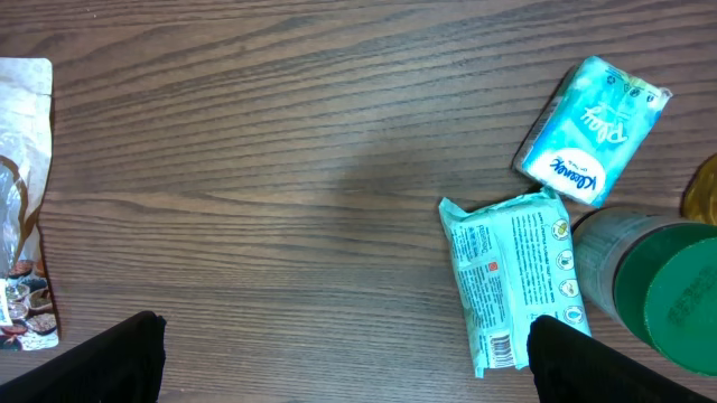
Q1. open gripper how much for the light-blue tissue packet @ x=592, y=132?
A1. 56 mm.

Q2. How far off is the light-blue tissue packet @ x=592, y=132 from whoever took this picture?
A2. 206 mm.

